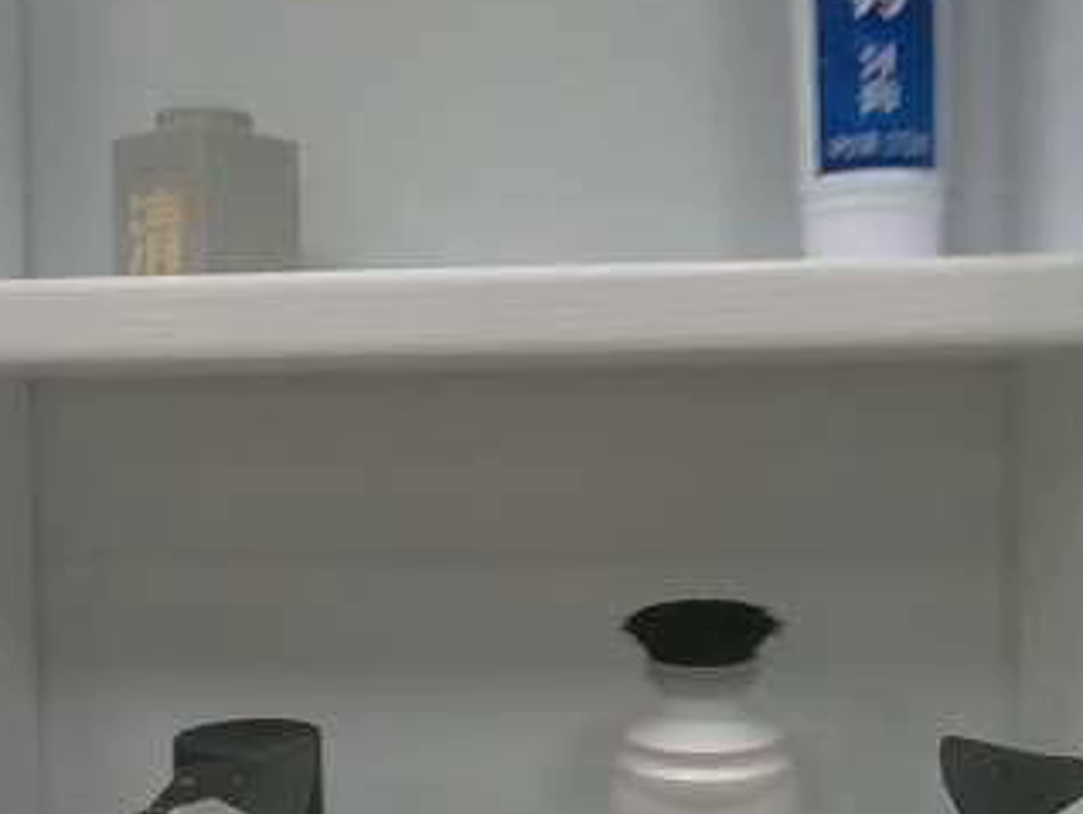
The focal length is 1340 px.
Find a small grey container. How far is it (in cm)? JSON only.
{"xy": [209, 195], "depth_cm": 30.5}
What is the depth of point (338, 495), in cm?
36.8
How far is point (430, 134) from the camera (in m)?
0.361
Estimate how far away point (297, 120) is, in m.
0.363
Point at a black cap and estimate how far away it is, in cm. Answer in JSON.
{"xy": [699, 635], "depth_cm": 29.8}
